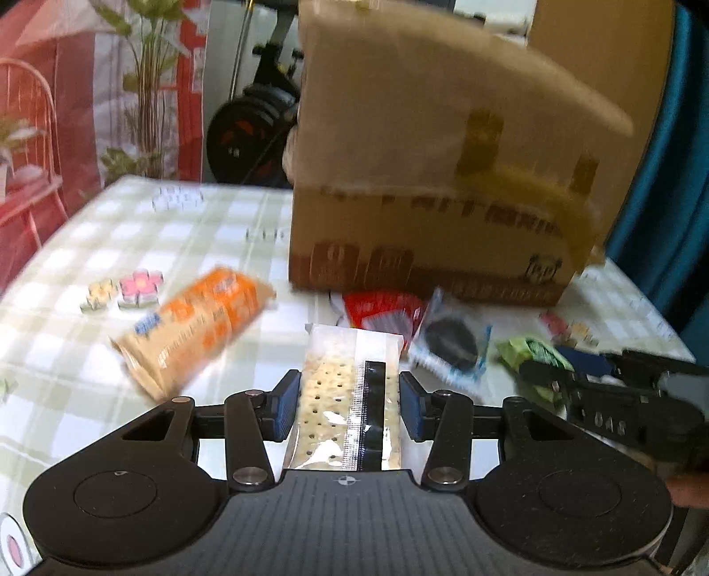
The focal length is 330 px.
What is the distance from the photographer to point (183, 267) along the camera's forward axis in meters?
0.282

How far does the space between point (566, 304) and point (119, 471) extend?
0.433 metres

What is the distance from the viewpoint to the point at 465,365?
22.3cm

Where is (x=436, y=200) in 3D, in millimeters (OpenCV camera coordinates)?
(65, -74, 233)

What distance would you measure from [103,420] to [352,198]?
22.9 cm

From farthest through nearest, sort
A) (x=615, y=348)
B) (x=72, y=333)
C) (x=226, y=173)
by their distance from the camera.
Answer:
1. (x=226, y=173)
2. (x=615, y=348)
3. (x=72, y=333)

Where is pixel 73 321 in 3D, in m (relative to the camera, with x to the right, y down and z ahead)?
(-0.232, 0.018, 0.206)

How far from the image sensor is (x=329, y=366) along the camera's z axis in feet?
0.473

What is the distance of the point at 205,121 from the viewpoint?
4.021 ft

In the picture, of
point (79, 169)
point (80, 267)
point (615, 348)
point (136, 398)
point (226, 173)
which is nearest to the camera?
point (136, 398)

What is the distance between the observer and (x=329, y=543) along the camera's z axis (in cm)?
4.3

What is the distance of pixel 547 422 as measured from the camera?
0.077 metres

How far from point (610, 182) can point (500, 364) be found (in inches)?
8.18

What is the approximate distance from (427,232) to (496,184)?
0.068 metres

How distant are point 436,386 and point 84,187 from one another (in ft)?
2.990

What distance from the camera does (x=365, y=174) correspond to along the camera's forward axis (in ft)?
0.708

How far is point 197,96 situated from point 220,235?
827 mm

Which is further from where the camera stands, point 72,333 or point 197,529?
point 72,333

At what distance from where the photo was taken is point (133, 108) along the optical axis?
0.639 metres

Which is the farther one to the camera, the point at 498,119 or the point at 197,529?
the point at 498,119

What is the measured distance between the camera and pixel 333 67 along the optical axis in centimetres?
16.6

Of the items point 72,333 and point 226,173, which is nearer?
point 72,333

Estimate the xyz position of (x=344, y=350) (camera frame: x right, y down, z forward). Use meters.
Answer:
(-0.002, 0.024, 0.152)
